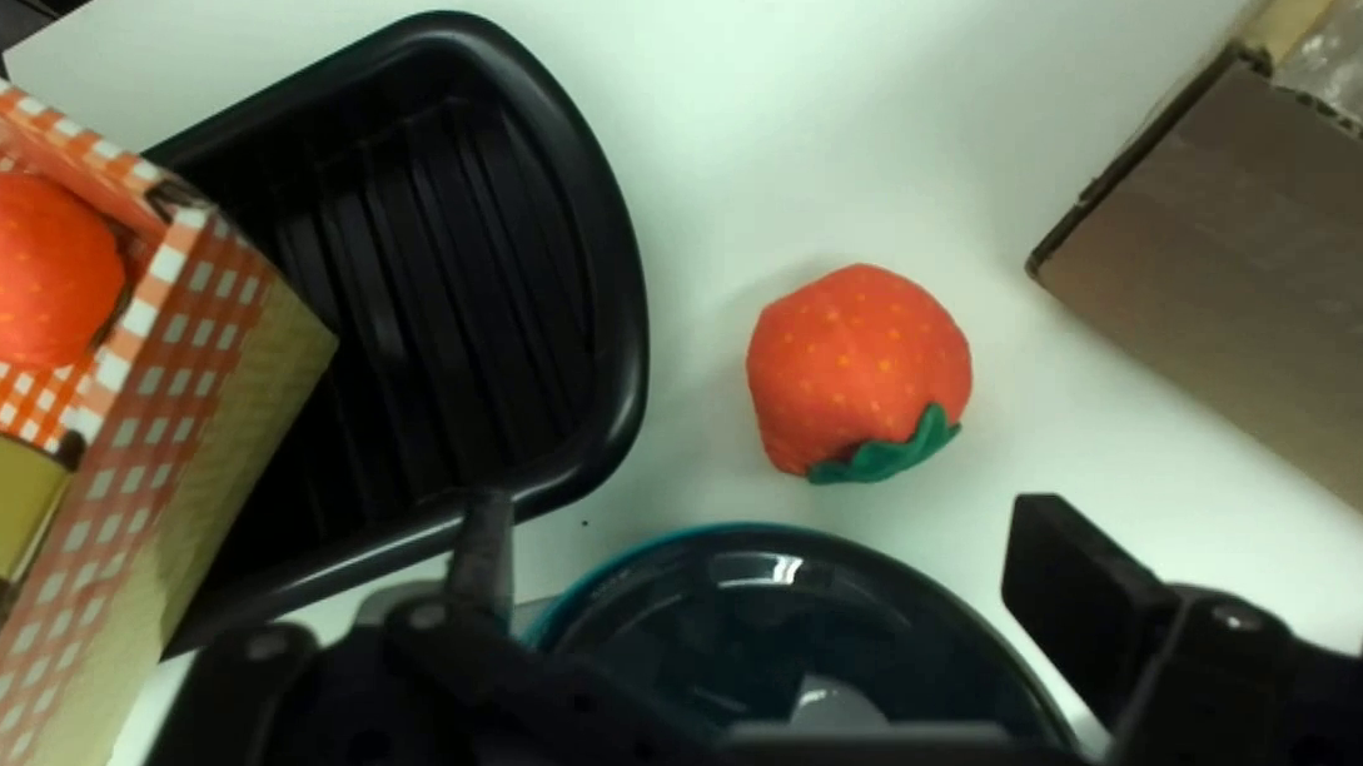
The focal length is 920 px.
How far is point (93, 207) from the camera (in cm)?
26.3
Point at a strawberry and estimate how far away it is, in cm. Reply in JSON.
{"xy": [860, 348], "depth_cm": 21.8}
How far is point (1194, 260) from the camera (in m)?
0.182
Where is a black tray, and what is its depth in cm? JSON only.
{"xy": [404, 169], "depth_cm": 30.0}
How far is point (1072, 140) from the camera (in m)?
0.253
